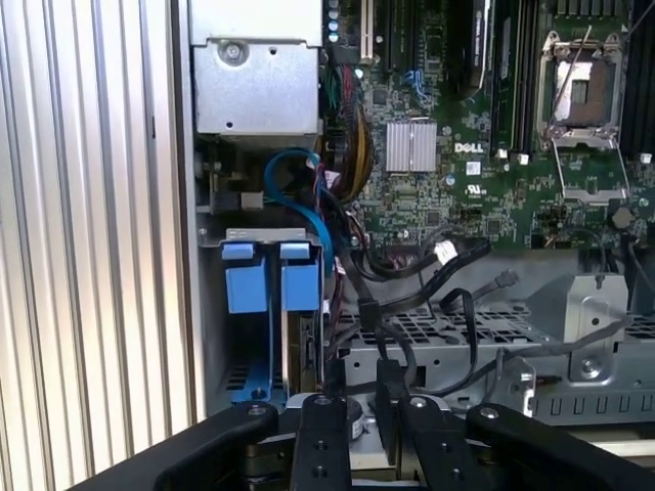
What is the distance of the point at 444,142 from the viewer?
0.358m

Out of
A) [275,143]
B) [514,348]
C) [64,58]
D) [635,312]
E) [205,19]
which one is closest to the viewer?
[205,19]

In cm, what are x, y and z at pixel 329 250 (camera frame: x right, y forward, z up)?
(0.0, 27.0, 0.0)

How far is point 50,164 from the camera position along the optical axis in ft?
1.180

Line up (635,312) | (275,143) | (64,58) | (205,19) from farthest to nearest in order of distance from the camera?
1. (635,312)
2. (64,58)
3. (275,143)
4. (205,19)

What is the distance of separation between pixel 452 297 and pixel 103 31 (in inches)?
14.98

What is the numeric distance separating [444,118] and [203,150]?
0.737 ft

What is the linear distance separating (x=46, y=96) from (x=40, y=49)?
0.039 meters

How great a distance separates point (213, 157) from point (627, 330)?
357mm

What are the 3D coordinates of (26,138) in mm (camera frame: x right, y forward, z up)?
(-269, 355, 99)

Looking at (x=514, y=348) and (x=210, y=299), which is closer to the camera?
(x=210, y=299)

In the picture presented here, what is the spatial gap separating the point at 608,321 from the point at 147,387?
0.411 meters

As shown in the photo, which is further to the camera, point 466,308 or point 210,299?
point 466,308

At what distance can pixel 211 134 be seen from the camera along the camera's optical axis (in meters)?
0.211

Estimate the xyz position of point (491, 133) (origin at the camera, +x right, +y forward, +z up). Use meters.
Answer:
(0.145, 0.357, 0.104)

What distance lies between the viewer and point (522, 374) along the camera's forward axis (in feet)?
0.815

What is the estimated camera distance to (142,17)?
1.151 feet

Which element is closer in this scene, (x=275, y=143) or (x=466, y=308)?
(x=275, y=143)

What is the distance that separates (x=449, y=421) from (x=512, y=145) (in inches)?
11.28

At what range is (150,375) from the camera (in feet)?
1.298

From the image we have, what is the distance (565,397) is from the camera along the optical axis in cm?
31.2

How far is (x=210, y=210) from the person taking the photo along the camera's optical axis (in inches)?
9.11

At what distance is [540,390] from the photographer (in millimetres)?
309
